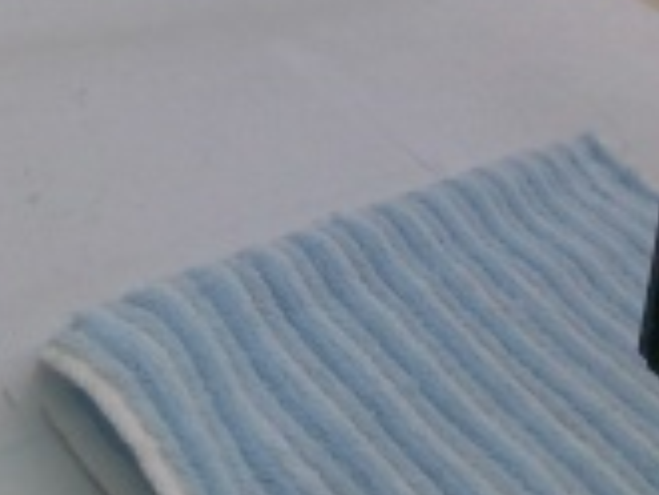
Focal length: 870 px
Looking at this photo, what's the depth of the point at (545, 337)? 28.4 cm.
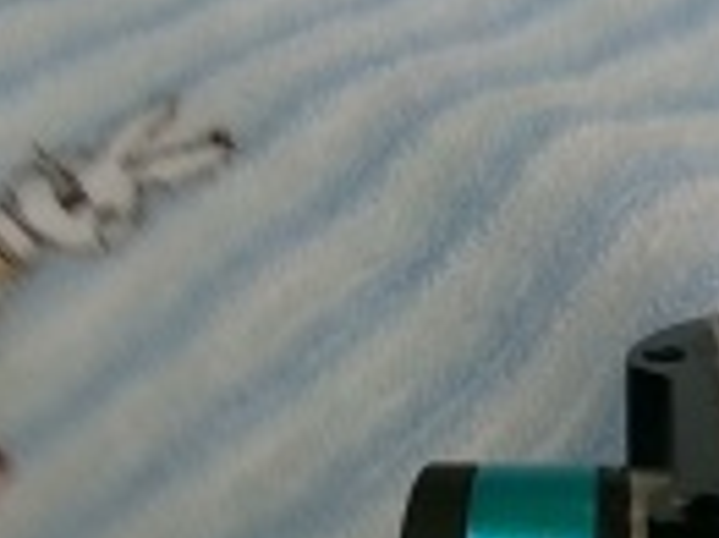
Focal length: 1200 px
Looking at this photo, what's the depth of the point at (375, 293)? 15.9 cm.
